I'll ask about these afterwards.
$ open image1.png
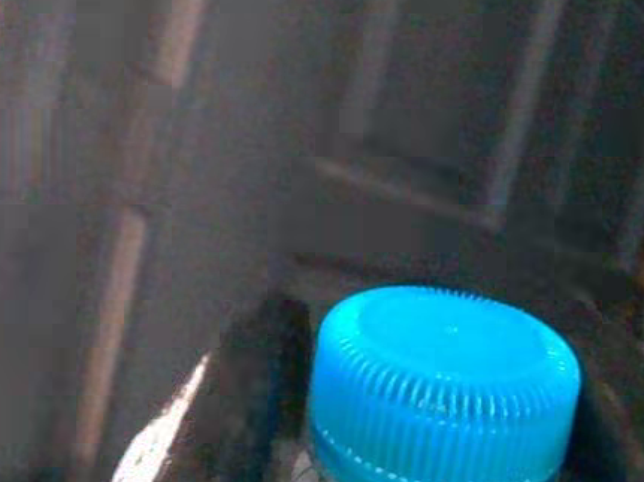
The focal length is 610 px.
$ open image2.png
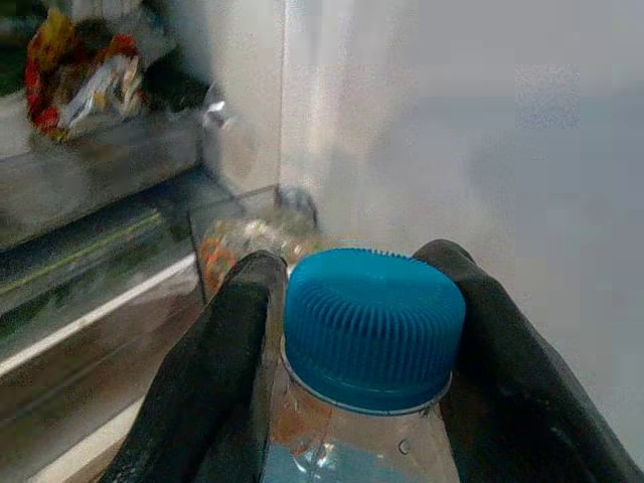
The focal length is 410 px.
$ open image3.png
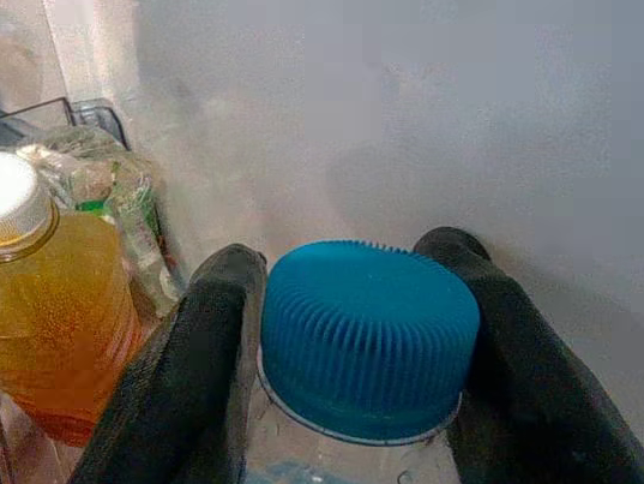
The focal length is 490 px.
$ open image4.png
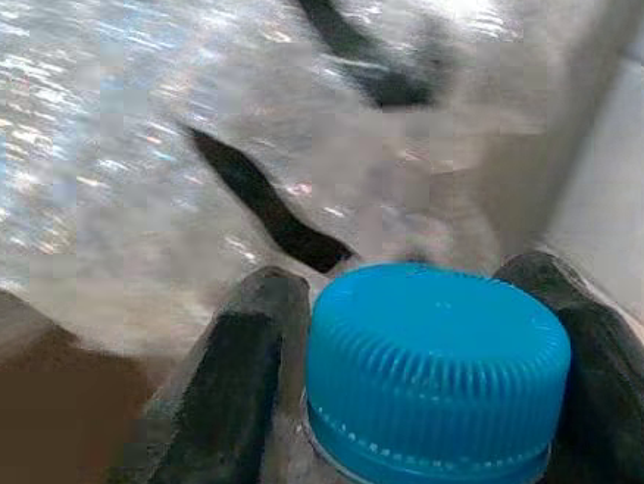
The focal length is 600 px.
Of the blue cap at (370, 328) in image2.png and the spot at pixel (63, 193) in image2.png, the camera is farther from the spot at pixel (63, 193) in image2.png.
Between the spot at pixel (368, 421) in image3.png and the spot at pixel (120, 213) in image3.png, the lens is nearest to the spot at pixel (368, 421) in image3.png.
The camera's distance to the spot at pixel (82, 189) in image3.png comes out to 29 centimeters.
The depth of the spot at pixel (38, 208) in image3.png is 15 centimeters.
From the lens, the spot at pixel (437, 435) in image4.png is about 6 centimeters away.
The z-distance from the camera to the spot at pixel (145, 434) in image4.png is 6 centimeters.
